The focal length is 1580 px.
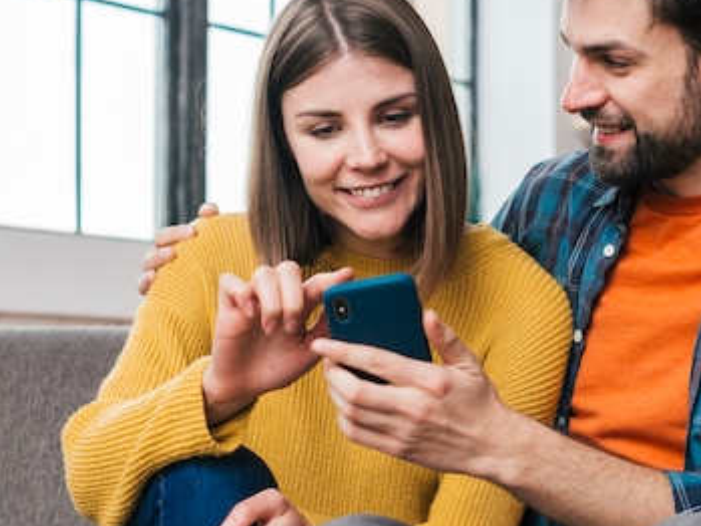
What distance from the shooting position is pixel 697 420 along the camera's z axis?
1552 mm

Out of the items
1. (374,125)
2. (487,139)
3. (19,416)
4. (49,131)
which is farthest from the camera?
(487,139)

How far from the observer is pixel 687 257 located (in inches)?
65.6

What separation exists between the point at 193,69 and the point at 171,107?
126 millimetres

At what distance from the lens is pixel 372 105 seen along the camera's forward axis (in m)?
1.65

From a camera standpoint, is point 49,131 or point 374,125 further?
point 49,131

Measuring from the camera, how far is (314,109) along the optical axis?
5.45 feet

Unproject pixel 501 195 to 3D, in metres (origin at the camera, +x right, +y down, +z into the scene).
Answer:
(0.51, -0.23, 5.35)

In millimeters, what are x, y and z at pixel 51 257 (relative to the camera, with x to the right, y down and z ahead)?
(-714, -12, 3776)

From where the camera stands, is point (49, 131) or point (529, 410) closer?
point (529, 410)

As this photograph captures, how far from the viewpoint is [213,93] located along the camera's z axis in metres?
4.50

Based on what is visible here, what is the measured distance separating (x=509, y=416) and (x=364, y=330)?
15cm

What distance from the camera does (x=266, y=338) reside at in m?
1.45

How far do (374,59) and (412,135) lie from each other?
0.09 meters

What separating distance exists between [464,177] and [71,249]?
2267 millimetres

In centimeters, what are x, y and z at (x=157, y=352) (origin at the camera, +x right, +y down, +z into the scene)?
(-20, 9, 165)

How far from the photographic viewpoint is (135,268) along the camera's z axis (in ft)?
13.1

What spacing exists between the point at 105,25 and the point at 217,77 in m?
0.43

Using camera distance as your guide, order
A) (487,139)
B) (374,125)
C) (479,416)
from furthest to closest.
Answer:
(487,139), (374,125), (479,416)

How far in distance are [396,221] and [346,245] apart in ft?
0.39

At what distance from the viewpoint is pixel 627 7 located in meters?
1.72

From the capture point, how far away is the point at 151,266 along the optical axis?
175 centimetres

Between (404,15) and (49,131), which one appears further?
(49,131)
